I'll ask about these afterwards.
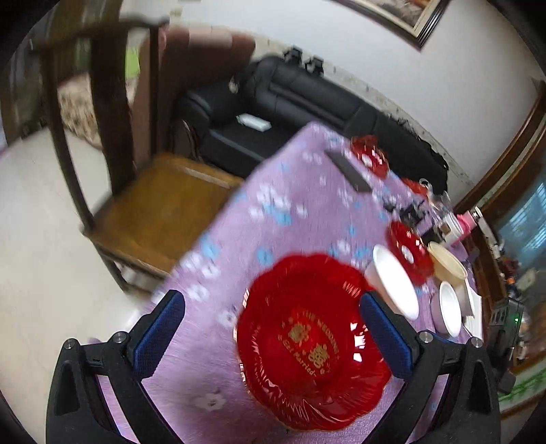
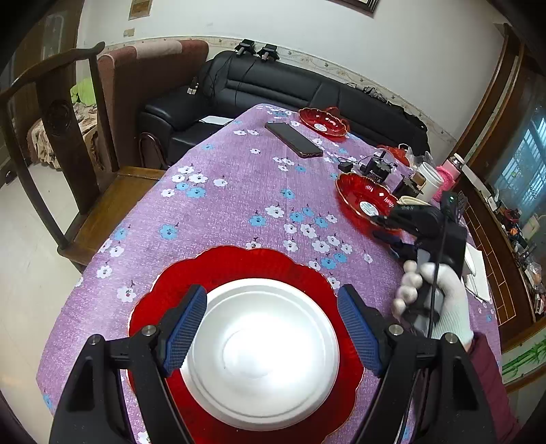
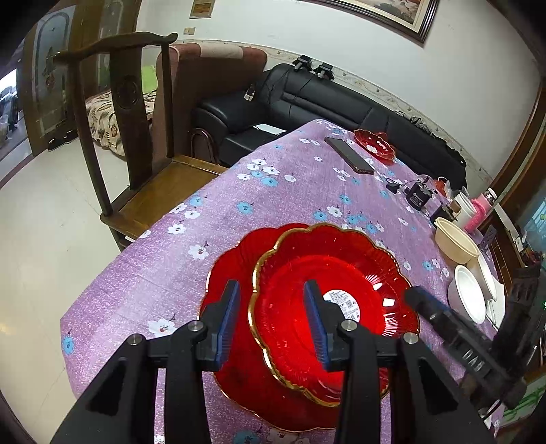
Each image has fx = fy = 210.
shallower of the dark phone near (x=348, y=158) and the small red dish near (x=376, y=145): dark phone
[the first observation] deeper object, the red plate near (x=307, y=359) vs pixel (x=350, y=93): pixel (x=350, y=93)
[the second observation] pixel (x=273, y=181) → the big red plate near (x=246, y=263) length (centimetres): 19.5
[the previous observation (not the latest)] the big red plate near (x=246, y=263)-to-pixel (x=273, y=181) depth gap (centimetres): 15.7
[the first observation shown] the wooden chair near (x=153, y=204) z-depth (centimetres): 54.3
